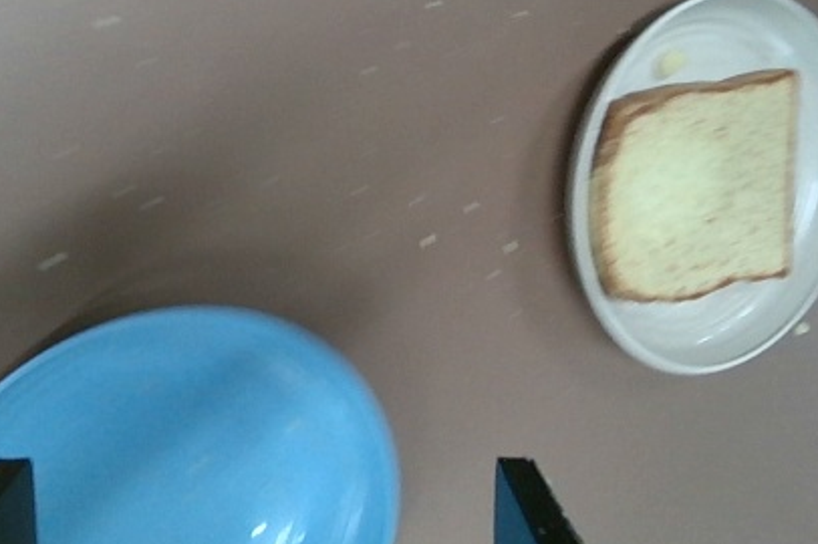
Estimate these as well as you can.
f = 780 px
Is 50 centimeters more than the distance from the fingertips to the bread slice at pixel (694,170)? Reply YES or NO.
YES.
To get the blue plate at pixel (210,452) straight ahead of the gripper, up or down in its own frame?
Down.
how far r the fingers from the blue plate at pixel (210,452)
7.0 inches.
